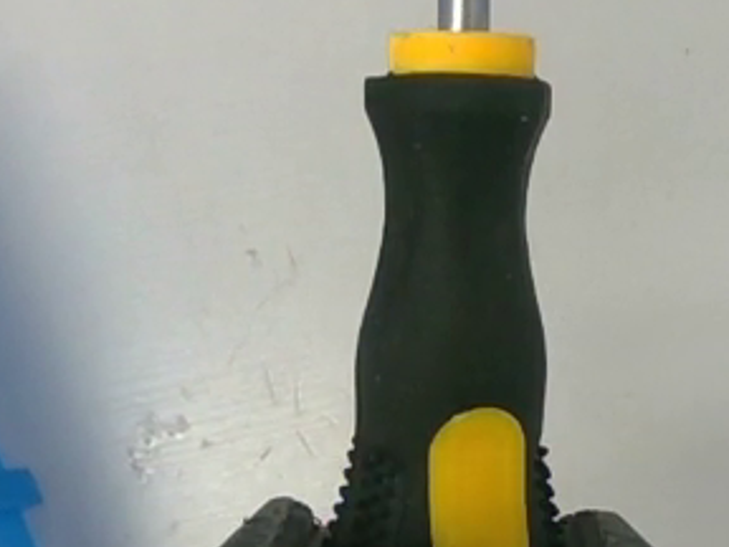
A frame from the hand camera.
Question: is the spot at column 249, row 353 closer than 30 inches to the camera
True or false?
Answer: true

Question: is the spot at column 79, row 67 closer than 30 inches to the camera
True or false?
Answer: true

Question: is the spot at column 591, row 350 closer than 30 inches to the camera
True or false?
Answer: true

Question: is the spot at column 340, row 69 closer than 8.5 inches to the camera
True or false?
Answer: false

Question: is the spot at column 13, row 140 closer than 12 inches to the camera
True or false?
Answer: false

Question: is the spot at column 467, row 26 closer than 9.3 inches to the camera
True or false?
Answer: true

